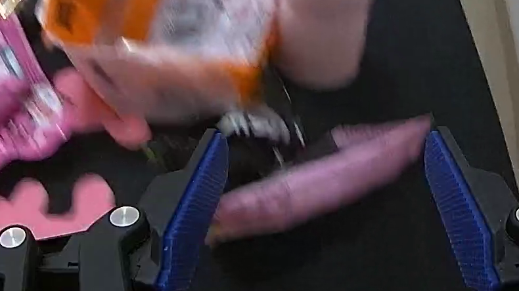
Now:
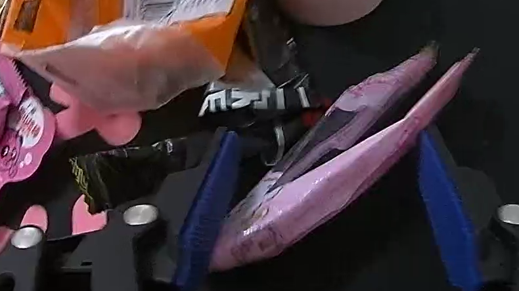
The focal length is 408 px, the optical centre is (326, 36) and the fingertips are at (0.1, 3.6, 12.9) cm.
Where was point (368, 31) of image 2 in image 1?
[341, 100]
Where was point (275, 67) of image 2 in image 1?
[280, 111]
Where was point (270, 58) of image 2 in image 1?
[273, 103]
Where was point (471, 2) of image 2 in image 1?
[420, 95]
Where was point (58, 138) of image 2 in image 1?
[68, 127]
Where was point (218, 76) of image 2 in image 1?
[241, 108]
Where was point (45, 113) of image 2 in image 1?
[61, 102]
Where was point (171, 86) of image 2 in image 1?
[201, 108]
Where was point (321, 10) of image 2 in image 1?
[308, 76]
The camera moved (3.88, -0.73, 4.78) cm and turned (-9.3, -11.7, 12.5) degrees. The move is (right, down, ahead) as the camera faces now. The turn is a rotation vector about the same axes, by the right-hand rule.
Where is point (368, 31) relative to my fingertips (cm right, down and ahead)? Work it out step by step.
Same point in image 1: (341, 100)
Lens distortion: small
Corrected for the turn = (341, 100) rotated by (9.3, 11.7, -12.5) degrees = (432, 20)
Shift in x = 432 − 368 = 64 px
Pixels from centre = 432 − 326 = 106 px
Depth = (focal length × move right − pixels from centre × move ahead) / shift = (408 × 3.88 − 106 × 4.78) / 64 = (1583.04 − 506.68) / 64 = 1076.36 / 64 = 16.8 cm
Right of the camera = (x − centre x) × depth / focal length = (368 − 326) × 16.8 / 408 = 1.7 cm
Down from the camera = (y − centre y) × depth / focal length = (31 − 36) × 16.8 / 408 = -0.2 cm
From the fingertips = (right, down, depth) − fingertips = (1.7, -0.2, 16.8) − (0.1, 3.6, 12.9) = (1.6, -3.8, 3.9) cm
Would the fingertips close on that exact spot? no
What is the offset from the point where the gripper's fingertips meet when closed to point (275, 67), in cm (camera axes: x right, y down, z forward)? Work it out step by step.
Same point in image 1: (280, 111)
Lens distortion: small
Corrected for the turn = (280, 111) rotated by (9.3, 11.7, -12.5) degrees = (373, 43)
Shift in x = 373 − 275 = 98 px
Pixels from centre = 373 − 326 = 47 px
Depth = (focal length × move right − pixels from centre × move ahead) / shift = (408 × 3.88 − 47 × 4.78) / 98 = (1583.04 − 224.66) / 98 = 1358.38 / 98 = 13.9 cm
Right of the camera = (x − centre x) × depth / focal length = (275 − 326) × 13.9 / 408 = -1.7 cm
Down from the camera = (y − centre y) × depth / focal length = (67 − 36) × 13.9 / 408 = 1.1 cm
From the fingertips = (right, down, depth) − fingertips = (-1.7, 1.1, 13.9) − (0.1, 3.6, 12.9) = (-1.8, -2.5, 1.0) cm
Would the fingertips close on that exact spot? no
